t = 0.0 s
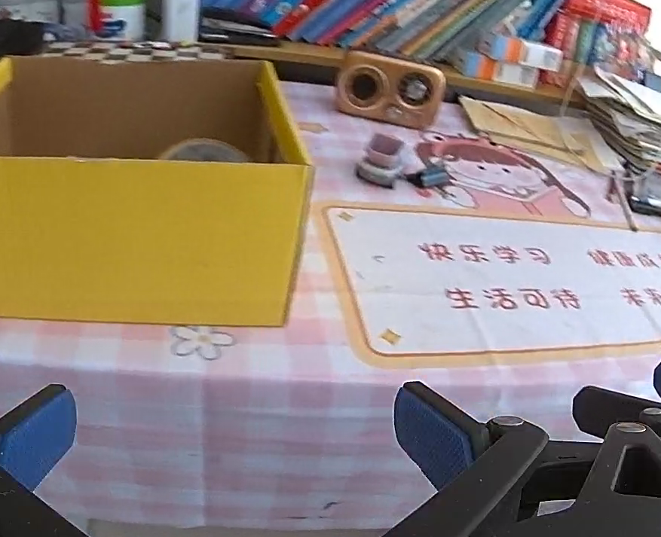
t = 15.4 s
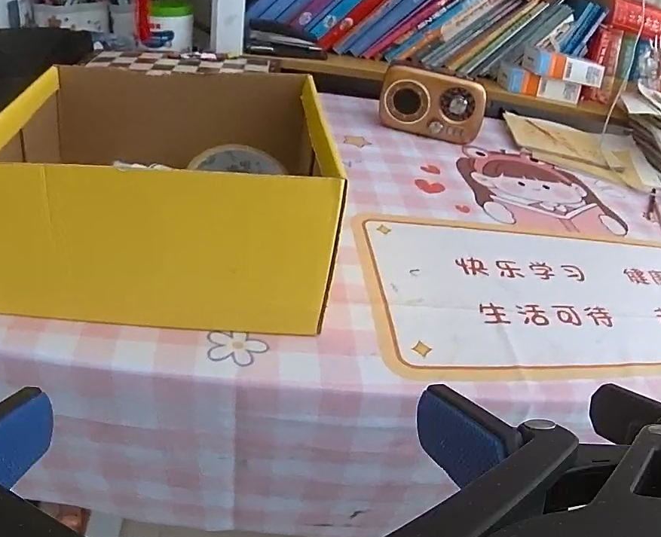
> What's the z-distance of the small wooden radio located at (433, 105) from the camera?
707 mm
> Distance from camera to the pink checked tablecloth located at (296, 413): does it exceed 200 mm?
yes
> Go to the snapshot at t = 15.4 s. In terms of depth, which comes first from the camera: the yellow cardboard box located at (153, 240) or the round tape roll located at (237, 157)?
the yellow cardboard box
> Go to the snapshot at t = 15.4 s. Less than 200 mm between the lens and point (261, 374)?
no
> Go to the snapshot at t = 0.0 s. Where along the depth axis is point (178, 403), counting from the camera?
334 mm
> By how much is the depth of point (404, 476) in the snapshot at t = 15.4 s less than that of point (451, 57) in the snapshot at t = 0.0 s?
519 mm
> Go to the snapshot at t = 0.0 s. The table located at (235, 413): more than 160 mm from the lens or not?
yes
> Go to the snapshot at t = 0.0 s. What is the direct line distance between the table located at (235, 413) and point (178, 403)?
37 mm
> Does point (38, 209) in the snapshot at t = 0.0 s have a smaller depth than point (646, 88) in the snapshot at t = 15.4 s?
yes
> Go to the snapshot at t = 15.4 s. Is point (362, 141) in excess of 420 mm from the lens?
yes
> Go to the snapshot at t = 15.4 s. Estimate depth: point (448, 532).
68 mm
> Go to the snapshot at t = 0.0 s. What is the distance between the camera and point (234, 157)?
430 mm
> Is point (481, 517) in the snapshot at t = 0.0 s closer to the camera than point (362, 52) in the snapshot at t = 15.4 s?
yes
